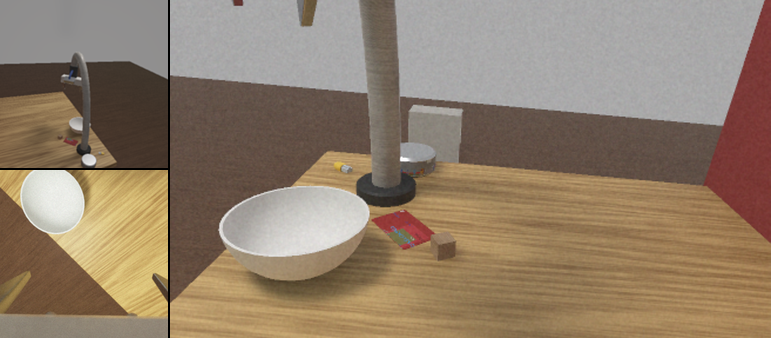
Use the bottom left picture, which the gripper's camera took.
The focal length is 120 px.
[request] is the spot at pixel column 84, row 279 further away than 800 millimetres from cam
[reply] Yes
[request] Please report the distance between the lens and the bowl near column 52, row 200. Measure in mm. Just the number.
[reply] 333
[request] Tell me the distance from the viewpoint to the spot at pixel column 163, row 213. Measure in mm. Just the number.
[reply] 324
